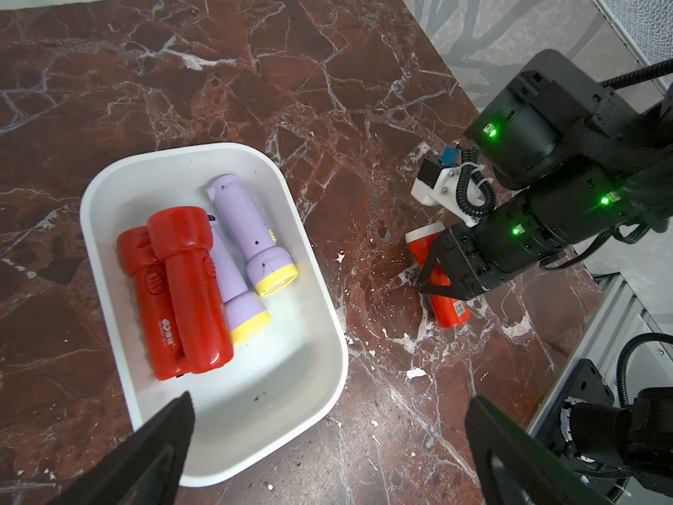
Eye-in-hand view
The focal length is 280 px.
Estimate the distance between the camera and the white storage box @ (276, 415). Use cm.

25.5 centimeters

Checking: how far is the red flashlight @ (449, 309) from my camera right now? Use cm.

34.4 centimeters

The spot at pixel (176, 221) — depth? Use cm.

21.7 centimeters

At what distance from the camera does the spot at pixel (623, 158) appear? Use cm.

18.0 centimeters

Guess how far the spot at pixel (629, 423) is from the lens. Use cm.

33.5 centimeters

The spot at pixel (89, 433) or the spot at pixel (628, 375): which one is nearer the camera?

the spot at pixel (89, 433)

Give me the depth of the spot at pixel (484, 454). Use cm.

8.6 centimeters

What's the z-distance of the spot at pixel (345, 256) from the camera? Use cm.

35.4 centimeters

